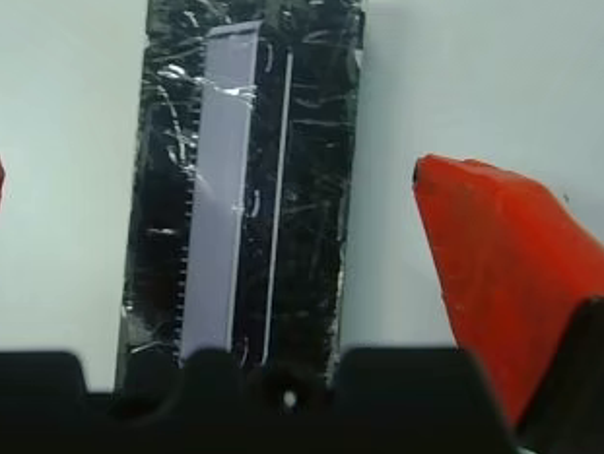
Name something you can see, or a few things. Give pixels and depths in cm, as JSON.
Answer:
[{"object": "lid", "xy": [249, 167], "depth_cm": 16.3}]

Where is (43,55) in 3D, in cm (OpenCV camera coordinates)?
(-8.9, -6.0, 19.1)

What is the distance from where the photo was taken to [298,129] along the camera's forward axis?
0.535 feet

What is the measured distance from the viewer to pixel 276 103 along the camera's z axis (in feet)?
0.535

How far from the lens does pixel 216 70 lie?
163 mm

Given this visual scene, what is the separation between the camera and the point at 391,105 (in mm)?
186

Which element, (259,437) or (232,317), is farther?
(232,317)

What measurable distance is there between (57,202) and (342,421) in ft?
0.535

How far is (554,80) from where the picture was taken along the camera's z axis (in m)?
0.187

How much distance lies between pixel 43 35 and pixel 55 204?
59 millimetres

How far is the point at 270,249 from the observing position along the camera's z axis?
0.163 m

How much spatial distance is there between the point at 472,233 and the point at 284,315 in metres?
0.071

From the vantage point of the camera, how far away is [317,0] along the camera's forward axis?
0.161 metres

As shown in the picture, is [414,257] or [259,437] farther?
[414,257]

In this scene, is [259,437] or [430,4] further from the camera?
[430,4]

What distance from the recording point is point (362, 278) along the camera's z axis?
0.609 feet

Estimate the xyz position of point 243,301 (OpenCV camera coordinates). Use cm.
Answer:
(-1.6, 2.1, 16.3)
